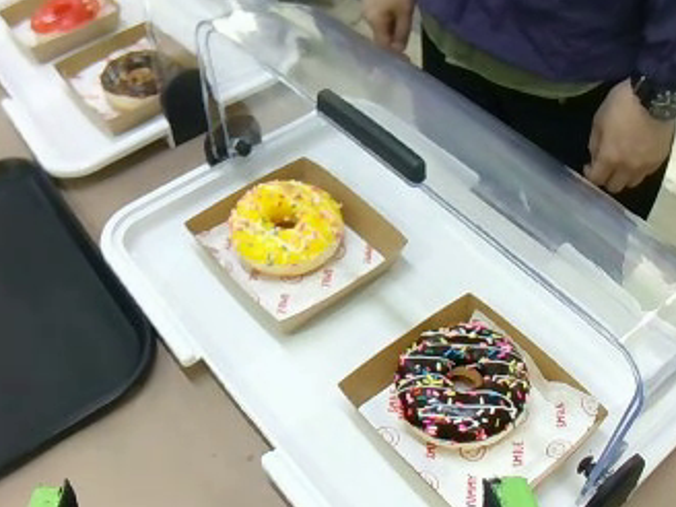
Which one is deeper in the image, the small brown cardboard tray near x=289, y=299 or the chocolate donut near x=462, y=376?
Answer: the small brown cardboard tray
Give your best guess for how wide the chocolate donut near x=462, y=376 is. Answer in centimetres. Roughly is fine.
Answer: 9 cm
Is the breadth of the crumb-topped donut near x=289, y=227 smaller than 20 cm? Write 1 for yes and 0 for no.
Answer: 1
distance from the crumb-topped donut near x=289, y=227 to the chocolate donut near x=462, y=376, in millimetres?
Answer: 200 mm
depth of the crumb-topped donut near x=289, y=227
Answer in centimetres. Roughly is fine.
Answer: 61 cm
